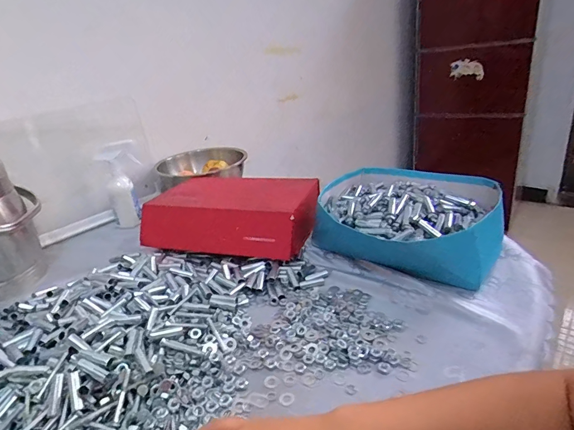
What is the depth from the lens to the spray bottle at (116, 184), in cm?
84.3
